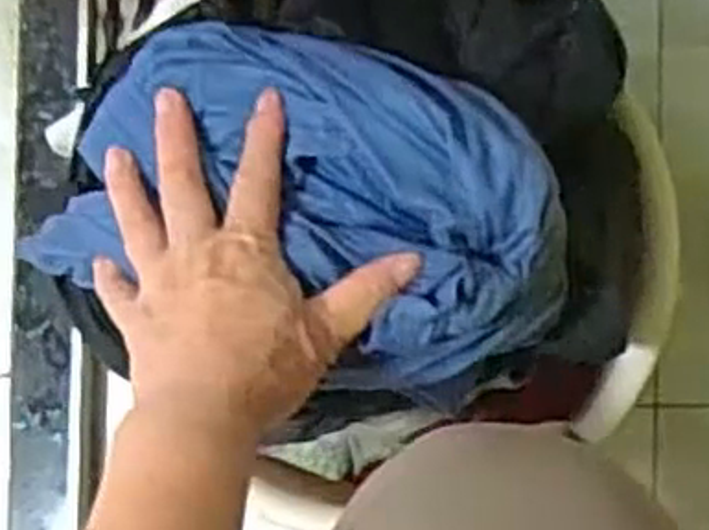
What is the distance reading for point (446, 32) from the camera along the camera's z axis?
24.24 inches

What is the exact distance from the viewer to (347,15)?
60.1 centimetres

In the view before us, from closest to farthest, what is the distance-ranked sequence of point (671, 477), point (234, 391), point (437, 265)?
point (234, 391), point (437, 265), point (671, 477)

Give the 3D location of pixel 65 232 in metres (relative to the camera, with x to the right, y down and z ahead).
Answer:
(-0.135, -0.014, 0.590)

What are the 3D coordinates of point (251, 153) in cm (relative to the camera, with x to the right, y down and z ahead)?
(-4.4, -4.7, 54.0)

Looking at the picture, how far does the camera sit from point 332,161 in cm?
54.3

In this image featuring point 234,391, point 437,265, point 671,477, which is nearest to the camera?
point 234,391

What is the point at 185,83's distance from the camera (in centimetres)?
56.9

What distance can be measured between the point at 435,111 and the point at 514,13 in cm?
12.7

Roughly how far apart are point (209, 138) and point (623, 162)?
0.714ft

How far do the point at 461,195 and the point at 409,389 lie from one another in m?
0.092

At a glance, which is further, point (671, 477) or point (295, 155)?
point (671, 477)

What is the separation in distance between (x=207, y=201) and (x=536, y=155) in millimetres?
144

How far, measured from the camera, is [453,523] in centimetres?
31.5

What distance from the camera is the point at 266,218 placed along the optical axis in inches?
20.91

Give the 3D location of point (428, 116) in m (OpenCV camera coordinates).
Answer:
(0.032, -0.063, 0.534)

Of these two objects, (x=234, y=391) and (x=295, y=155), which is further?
(x=295, y=155)

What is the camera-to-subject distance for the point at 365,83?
1.784 feet

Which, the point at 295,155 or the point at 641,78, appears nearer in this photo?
the point at 295,155

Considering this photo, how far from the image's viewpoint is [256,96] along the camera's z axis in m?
0.556

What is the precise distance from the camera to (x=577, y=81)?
2.052ft

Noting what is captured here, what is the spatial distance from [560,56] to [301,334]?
0.725 feet

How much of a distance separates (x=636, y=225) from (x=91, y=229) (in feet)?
0.906
